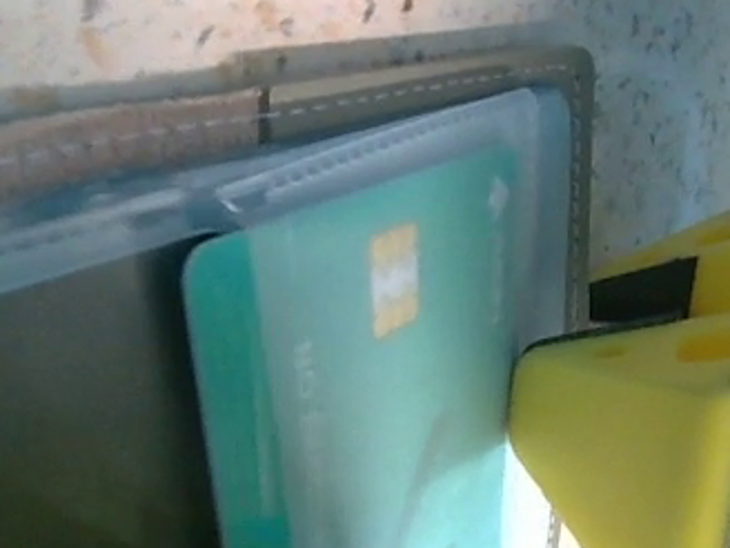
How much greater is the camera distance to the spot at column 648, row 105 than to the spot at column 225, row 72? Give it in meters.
0.064 meters
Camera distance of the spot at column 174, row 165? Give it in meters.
0.084 meters
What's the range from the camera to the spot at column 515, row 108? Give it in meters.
0.113 meters
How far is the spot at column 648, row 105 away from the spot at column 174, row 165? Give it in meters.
0.095 meters
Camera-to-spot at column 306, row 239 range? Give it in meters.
0.080 meters
